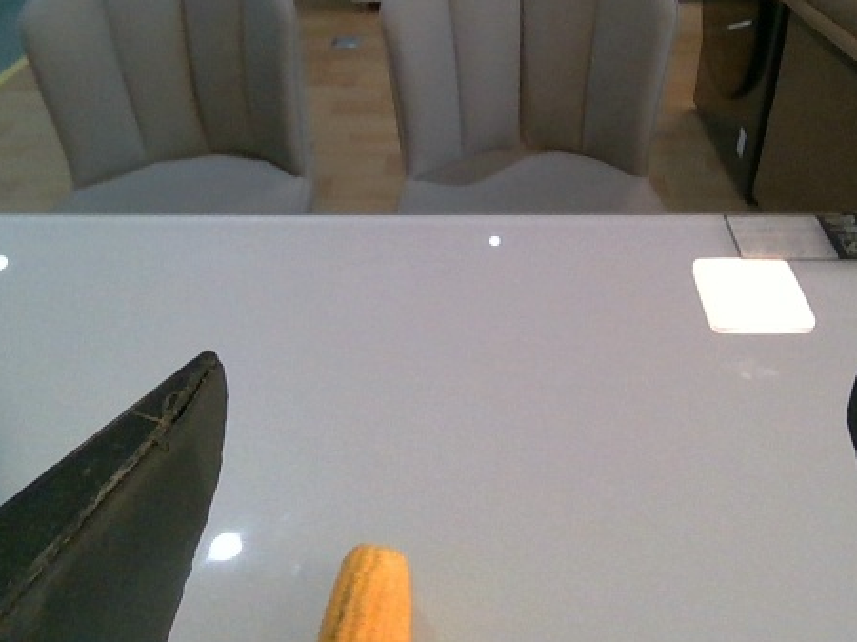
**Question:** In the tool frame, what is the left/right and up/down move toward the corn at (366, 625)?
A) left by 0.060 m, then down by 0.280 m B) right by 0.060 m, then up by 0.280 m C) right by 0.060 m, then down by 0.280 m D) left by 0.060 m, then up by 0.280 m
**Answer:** A

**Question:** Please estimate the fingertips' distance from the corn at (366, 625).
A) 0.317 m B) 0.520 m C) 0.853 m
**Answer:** A

